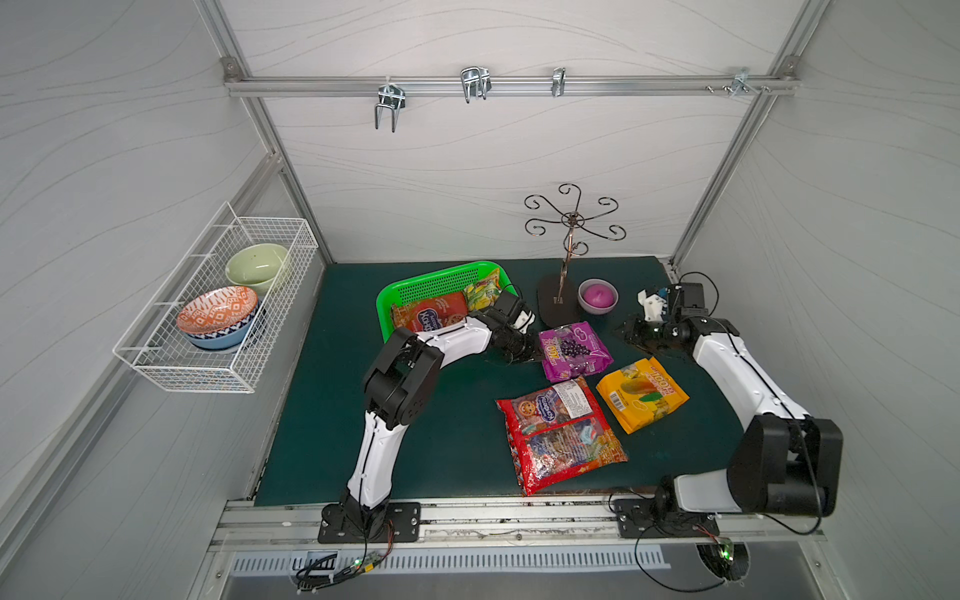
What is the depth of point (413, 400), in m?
0.541
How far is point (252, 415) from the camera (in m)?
0.869
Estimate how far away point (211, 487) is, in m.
0.732
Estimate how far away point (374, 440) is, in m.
0.584
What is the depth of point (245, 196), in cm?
81.4
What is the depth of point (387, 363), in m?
0.565
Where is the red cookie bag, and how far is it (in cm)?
(416, 315), 102.1 cm
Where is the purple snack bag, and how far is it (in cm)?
(573, 352), 95.8 cm
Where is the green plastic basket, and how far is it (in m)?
(453, 281), 1.108 m
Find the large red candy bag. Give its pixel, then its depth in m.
(557, 433), 0.827 m
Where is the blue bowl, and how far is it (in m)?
(233, 335), 0.583 m
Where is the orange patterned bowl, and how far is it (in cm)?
(217, 308), 65.0 cm
